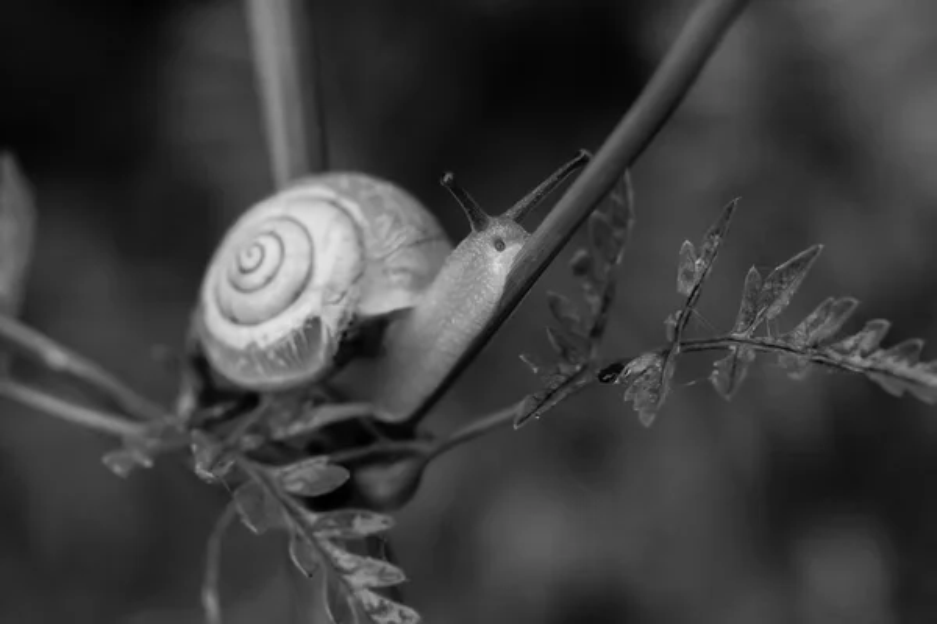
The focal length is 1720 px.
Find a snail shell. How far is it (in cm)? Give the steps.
Pixel: (311, 276)
Edges: (205, 354), (417, 202)
Apparent size = √((417 − 205)² + (354 − 202)²) = 261 px
Actual size ≈ 1.8 cm
Depth = focal length × actual size ÷ apparent size = 1720 × 1.8 ÷ 261 = 11.9 cm
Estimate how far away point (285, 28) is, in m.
0.13
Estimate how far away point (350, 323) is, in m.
0.12
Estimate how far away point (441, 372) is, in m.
0.11
